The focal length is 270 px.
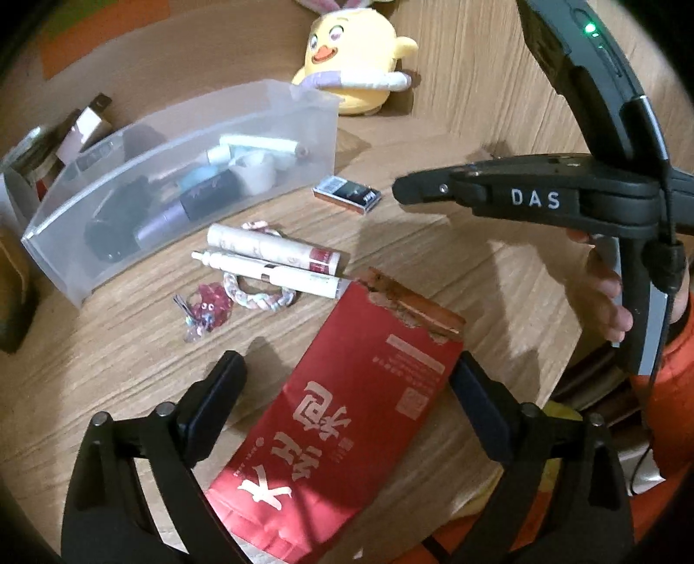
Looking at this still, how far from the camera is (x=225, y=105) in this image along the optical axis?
9.18 inches

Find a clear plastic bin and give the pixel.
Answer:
(277, 103)

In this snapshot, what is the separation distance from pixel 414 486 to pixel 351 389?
57mm

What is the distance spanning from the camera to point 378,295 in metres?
0.10

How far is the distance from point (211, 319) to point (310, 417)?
0.254ft

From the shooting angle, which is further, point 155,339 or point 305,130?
point 305,130

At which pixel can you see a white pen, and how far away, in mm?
(264, 273), 137 mm

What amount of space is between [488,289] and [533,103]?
0.25m

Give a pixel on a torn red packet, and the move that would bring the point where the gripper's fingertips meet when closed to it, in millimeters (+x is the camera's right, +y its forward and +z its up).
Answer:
[347,416], offset (0, -42, -14)

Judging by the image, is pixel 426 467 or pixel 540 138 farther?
pixel 540 138

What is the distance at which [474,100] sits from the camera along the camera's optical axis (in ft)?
0.86

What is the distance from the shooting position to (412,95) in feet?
1.11

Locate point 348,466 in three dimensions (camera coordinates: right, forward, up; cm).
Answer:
(0.0, 8.1, -6.7)

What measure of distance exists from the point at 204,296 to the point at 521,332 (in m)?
0.19

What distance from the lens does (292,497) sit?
73 millimetres

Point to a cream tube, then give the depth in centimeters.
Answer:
(273,250), 14.3 centimeters

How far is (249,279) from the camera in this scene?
151 mm

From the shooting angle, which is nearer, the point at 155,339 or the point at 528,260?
the point at 155,339

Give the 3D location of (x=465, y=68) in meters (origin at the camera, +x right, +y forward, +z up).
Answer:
(0.155, 0.242, 0.280)

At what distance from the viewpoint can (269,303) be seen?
0.439 ft

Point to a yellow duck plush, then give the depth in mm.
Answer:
(351, 57), 248 mm

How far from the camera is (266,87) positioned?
0.806ft

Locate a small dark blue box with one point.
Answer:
(347,194)
